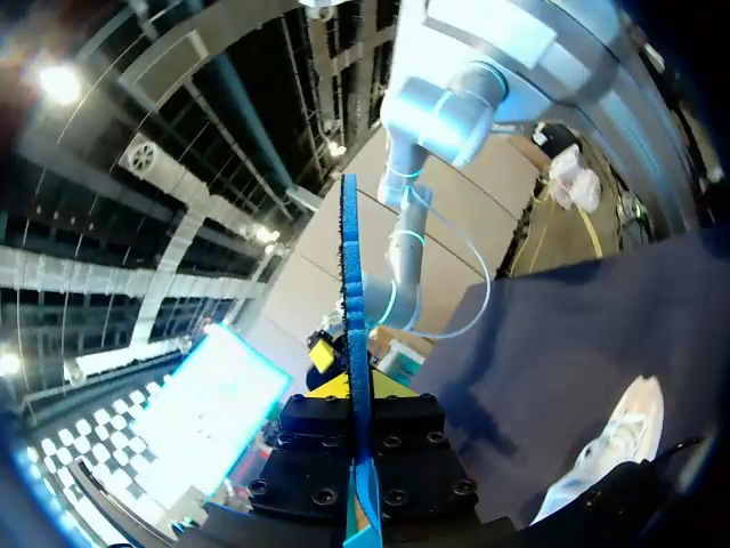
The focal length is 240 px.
Looking at pixel x=211, y=158 and pixel x=186, y=368, the camera sits closer to pixel x=186, y=368.
Of pixel x=169, y=266 and pixel x=275, y=255, the one in front from the camera's view is pixel x=169, y=266.
A straight line from pixel x=275, y=255 to pixel x=491, y=118 would be 842cm long.
Comparing pixel x=491, y=118 and pixel x=394, y=339, the more distant object is pixel x=394, y=339.
